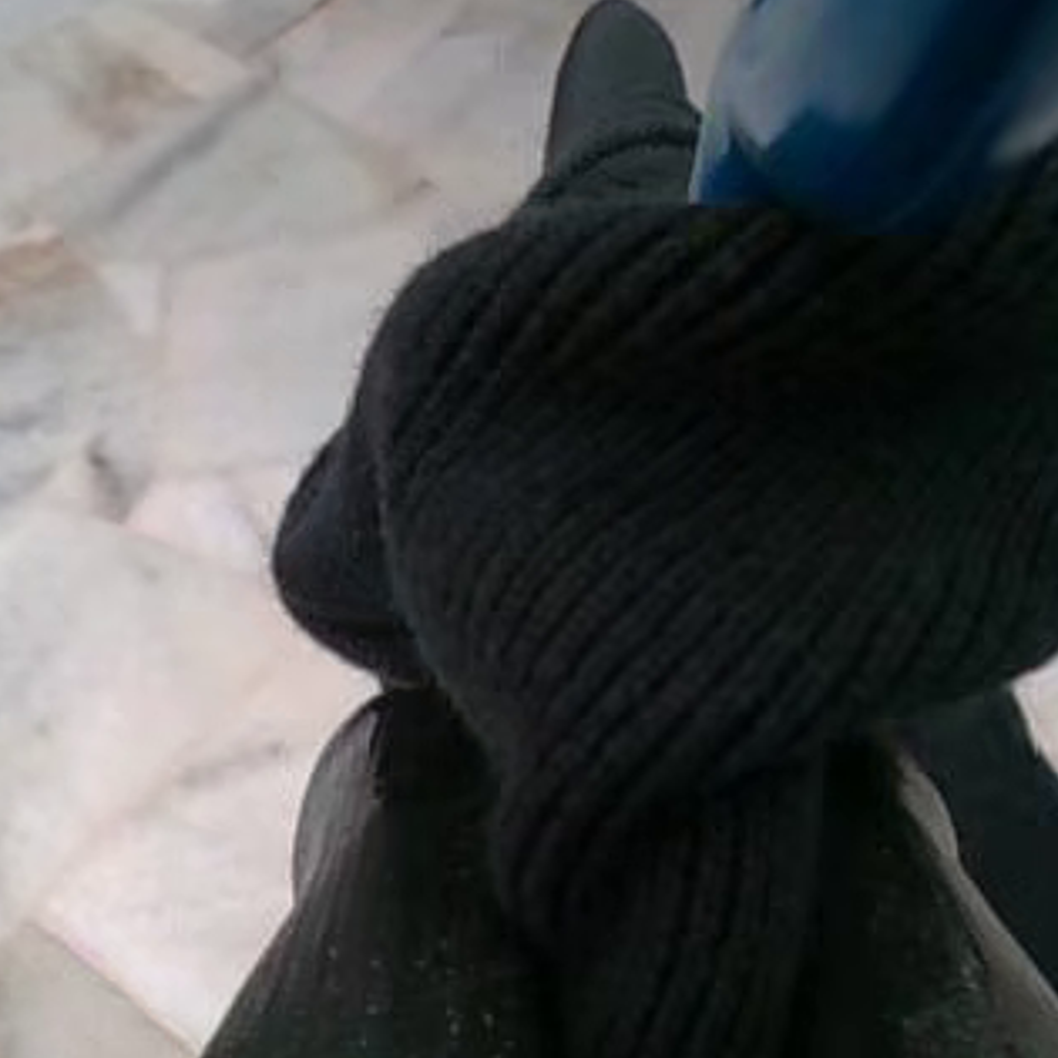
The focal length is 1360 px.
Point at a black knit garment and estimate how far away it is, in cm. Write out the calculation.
Pixel: (707, 495)
Opposite edges: (366, 367), (965, 693)
Size in pixels = √((965 − 366)² + (693 − 367)²) = 682 px
Physical size ≈ 3.1 cm
Depth = focal length × physical size / size in pixels = 1360 × 3.1 / 682 = 6.2 cm
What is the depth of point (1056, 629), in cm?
6.3
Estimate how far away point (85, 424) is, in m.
1.160
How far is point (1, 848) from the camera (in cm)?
93.5
